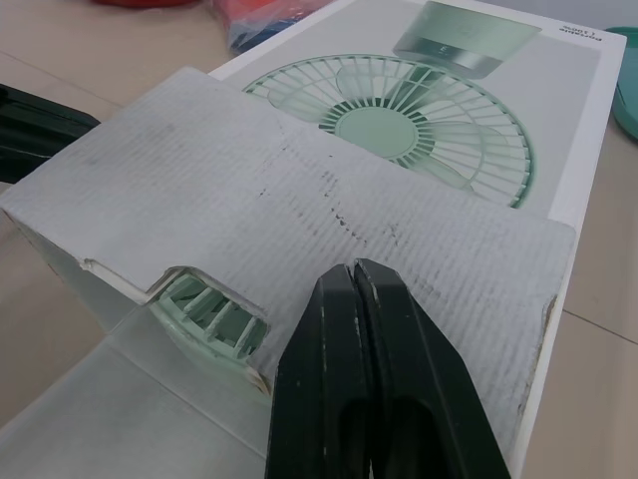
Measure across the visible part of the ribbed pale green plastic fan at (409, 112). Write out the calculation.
Actual span ≈ 10.6 cm
Opposite edges: (299, 62), (532, 168)
Span in the image = √((532 − 299)² + (168 − 62)²) = 256 px
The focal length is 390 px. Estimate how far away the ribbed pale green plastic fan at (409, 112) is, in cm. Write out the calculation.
Depth = focal length × actual span ÷ span in the image = 390 × 10.6 ÷ 256 = 16.1 cm
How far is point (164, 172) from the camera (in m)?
0.124
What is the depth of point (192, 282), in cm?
10.5
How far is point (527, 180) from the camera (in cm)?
13.0
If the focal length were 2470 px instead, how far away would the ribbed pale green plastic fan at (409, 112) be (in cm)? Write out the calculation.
Depth = focal length × actual span ÷ span in the image = 2470 × 10.6 ÷ 256 = 102.3 cm
